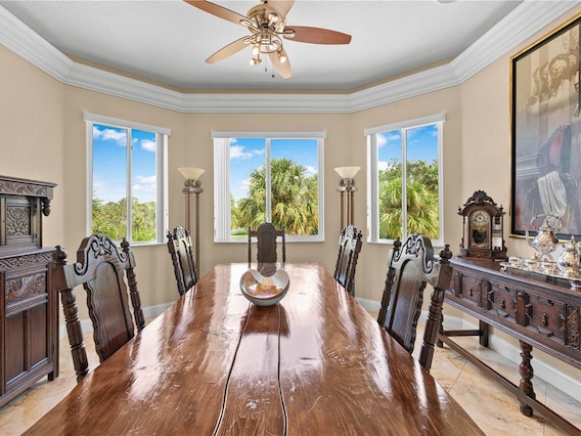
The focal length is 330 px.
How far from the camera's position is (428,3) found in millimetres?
2773

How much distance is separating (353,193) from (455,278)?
182 cm

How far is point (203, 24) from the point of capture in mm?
2966

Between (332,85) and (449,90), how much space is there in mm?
1420

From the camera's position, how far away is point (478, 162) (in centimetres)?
342

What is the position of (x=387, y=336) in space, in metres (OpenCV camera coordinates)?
(0.36, 0.45, 1.27)

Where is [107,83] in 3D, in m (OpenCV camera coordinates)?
(-2.07, -1.52, 3.68)

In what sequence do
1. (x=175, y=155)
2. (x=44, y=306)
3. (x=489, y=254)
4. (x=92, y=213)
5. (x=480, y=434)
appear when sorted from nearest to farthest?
(x=480, y=434) → (x=44, y=306) → (x=489, y=254) → (x=92, y=213) → (x=175, y=155)

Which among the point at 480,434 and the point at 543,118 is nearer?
the point at 480,434

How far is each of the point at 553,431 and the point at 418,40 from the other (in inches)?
130

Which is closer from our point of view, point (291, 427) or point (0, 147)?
point (291, 427)

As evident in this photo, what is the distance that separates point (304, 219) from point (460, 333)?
224 cm

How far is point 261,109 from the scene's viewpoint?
444cm

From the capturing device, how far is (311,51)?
3.52 meters

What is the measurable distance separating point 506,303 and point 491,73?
7.33 ft

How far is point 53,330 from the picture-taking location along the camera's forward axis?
242 centimetres

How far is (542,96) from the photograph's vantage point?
2584 mm

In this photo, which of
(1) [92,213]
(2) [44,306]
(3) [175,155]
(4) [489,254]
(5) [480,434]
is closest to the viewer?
(5) [480,434]

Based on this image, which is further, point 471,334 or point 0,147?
point 471,334

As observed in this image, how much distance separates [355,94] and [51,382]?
4.37 m

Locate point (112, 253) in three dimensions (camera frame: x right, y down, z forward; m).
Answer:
(-0.78, 0.15, 1.41)

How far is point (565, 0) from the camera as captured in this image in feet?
7.80

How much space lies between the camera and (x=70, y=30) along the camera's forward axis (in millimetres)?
3003
